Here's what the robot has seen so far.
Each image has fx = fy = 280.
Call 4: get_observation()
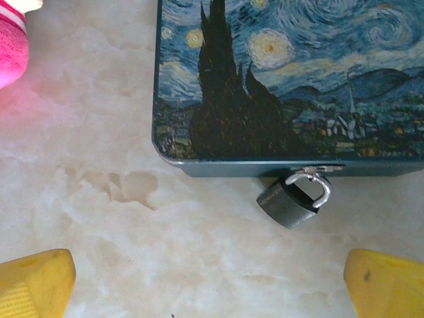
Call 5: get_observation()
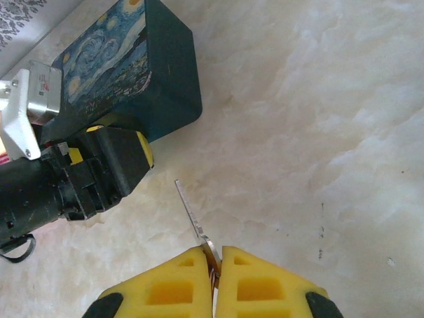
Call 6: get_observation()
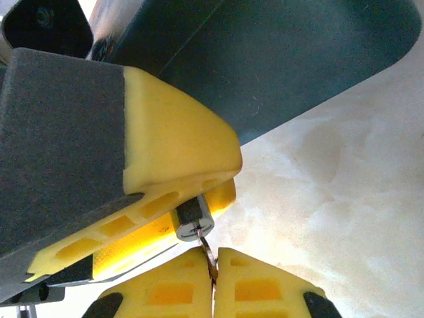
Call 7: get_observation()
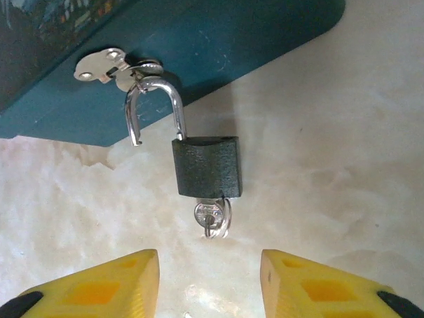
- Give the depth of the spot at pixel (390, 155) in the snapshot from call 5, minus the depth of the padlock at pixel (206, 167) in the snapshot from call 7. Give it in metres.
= 0.052
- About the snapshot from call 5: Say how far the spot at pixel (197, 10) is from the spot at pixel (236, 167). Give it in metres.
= 0.204
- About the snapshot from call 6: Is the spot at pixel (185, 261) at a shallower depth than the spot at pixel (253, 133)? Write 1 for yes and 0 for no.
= 1
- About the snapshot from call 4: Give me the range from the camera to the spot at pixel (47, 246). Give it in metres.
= 0.205
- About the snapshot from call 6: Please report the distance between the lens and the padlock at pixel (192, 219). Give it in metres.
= 0.086
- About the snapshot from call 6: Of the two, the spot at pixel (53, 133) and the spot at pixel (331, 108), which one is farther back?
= spot at pixel (331, 108)
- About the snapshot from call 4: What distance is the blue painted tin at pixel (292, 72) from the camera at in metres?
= 0.141
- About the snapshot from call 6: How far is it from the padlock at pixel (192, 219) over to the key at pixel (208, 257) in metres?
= 0.012
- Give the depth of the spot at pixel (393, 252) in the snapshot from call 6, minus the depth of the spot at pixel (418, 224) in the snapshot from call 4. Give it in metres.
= -0.104
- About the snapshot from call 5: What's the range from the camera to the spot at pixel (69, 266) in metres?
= 0.344
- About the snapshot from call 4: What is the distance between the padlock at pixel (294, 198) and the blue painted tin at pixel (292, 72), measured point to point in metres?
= 0.077
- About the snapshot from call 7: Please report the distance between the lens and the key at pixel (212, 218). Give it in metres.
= 0.135
